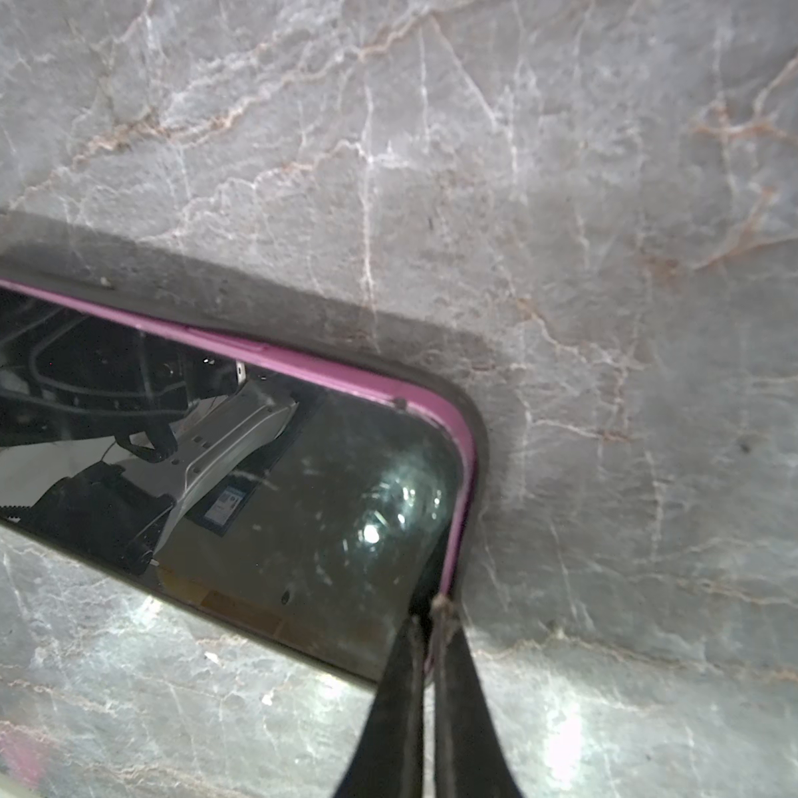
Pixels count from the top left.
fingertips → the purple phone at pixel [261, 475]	48 mm.
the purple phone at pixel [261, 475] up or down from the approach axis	Up.
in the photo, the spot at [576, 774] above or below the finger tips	Below.
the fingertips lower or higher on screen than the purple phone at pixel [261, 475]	Lower.
